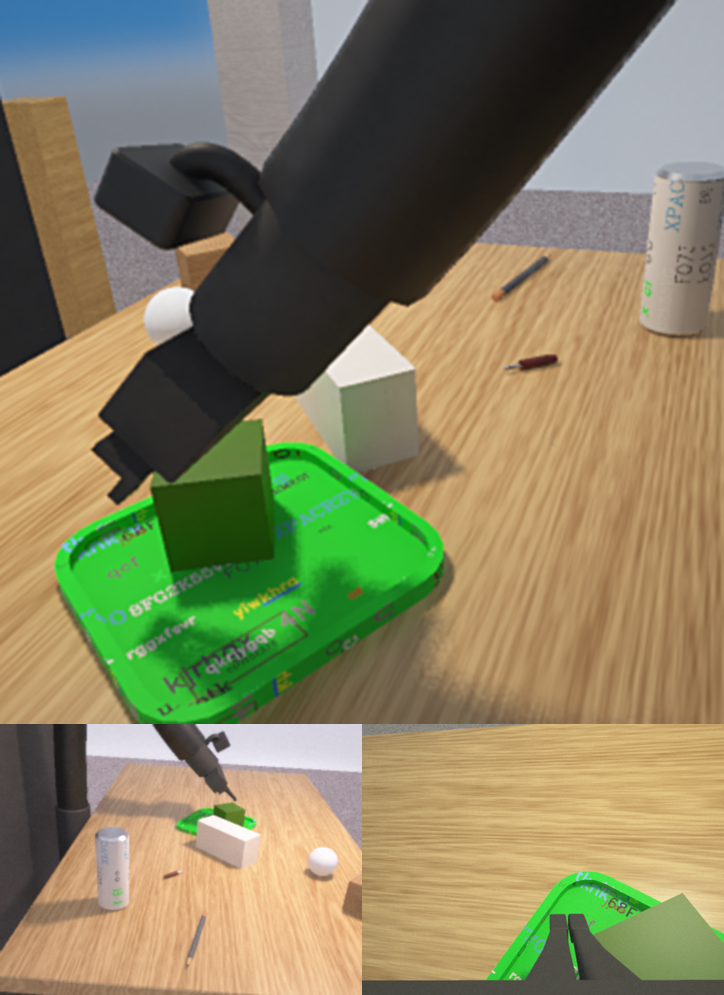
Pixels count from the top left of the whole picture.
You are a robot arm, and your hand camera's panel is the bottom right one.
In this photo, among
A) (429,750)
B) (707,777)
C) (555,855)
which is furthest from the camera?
(429,750)

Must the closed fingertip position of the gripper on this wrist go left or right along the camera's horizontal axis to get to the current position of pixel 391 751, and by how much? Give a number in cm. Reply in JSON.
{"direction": "left", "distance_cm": 22.8}

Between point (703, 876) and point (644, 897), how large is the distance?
0.054 meters

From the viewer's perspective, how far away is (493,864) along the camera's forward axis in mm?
236

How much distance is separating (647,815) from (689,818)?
0.116 ft

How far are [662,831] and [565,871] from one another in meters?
0.093

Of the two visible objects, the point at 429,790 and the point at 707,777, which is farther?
the point at 429,790

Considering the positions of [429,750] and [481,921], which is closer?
[481,921]

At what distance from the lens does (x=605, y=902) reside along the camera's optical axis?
7.76 inches

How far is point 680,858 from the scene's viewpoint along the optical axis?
211 millimetres

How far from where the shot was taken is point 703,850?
21.1cm

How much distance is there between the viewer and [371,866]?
10.13 inches

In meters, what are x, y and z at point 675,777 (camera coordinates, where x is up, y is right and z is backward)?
(0.082, 0.133, -0.258)

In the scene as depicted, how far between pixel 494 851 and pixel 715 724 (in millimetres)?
287

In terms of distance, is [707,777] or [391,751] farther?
[391,751]

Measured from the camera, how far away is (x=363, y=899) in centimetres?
23.7

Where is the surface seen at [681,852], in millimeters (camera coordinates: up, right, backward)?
(5, 115, -213)

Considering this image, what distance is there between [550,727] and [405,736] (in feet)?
0.721

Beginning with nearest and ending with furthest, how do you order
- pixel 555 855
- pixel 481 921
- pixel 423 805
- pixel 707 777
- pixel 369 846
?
pixel 481 921 < pixel 555 855 < pixel 707 777 < pixel 369 846 < pixel 423 805

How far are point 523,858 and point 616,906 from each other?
9.1 cm

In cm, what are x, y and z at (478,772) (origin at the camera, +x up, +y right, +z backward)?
(10.6, -7.8, -31.1)

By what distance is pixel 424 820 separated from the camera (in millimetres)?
280

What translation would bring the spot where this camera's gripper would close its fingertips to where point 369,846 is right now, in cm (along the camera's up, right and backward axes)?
(4.6, -19.6, -13.8)

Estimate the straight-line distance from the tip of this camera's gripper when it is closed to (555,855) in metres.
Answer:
0.103

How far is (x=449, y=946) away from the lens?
20.1cm

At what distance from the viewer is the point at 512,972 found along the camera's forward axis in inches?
7.10
